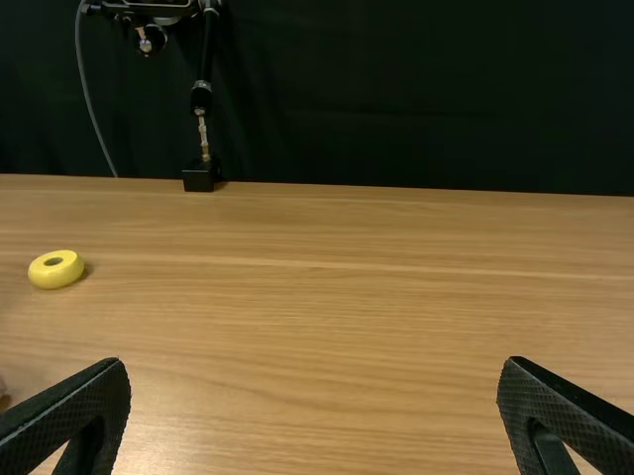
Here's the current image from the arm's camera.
Question: what depth is the black fabric backdrop at <416, 100> at
(Unit: mm)
Answer: Around 629 mm

Question: Relative to the camera, is point <308, 257> nearer than point <141, 387>?
Answer: No

Question: farther from camera: point <509, 168> than point <144, 353>?
Answer: Yes

